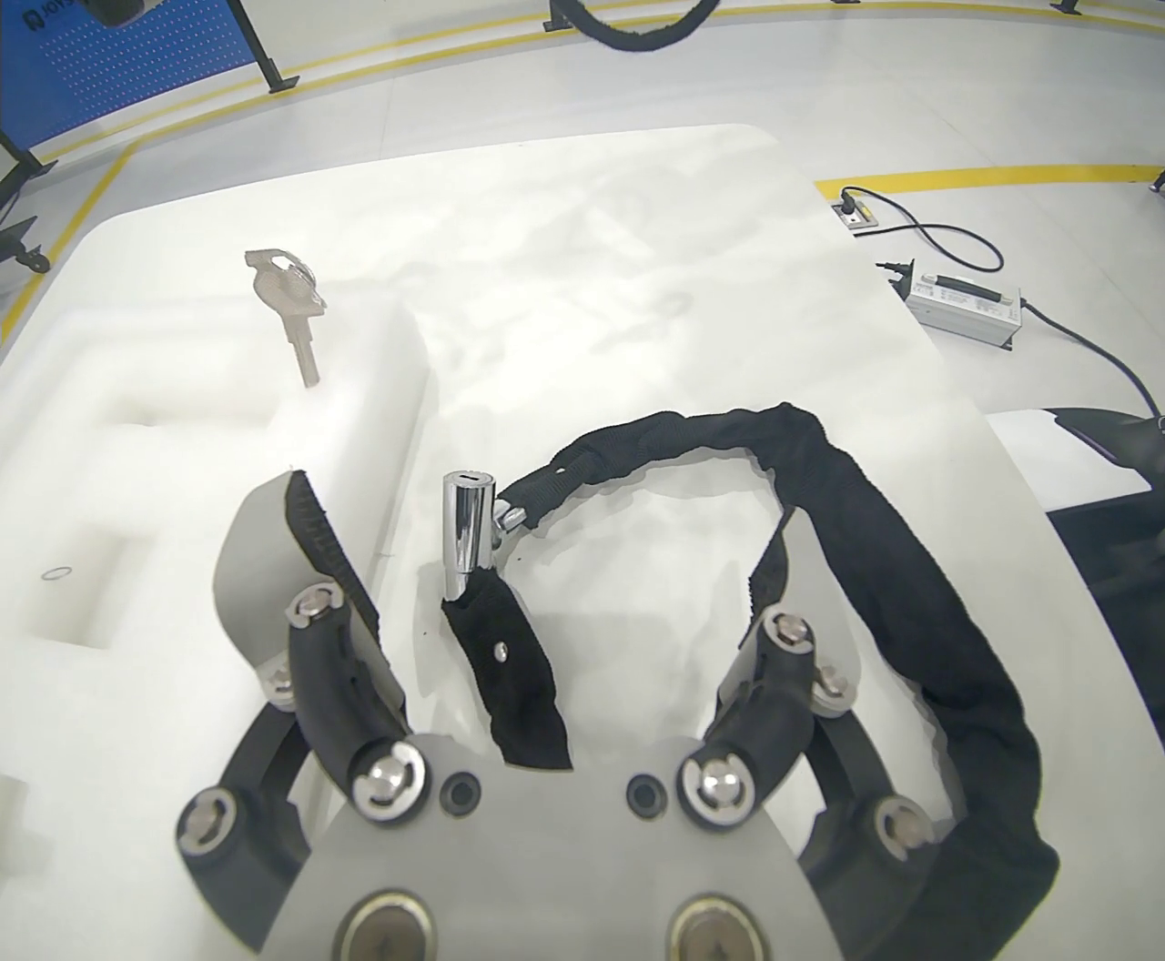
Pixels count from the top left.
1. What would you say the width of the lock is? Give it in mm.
19 mm
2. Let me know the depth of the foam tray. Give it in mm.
205 mm
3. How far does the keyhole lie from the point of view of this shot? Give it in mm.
157 mm
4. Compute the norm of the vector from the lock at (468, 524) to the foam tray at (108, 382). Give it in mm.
211 mm
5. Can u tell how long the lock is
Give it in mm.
39 mm
